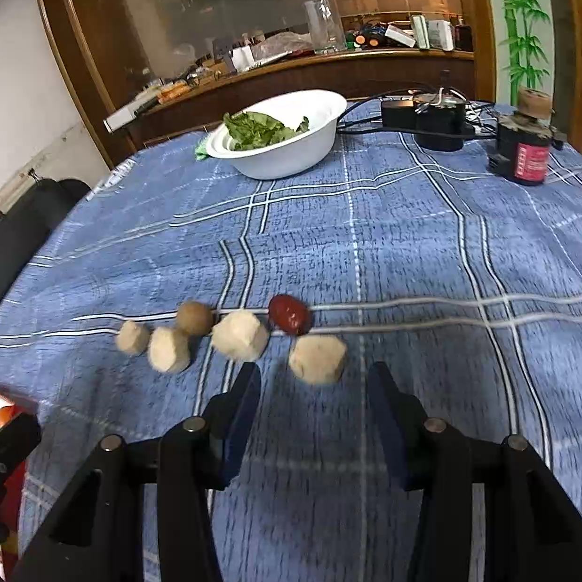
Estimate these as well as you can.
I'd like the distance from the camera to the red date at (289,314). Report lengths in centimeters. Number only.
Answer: 14.7
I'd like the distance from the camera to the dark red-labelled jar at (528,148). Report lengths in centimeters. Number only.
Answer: 16.7
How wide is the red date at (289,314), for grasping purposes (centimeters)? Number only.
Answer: 2.6
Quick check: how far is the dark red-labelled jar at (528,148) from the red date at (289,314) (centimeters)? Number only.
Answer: 23.5
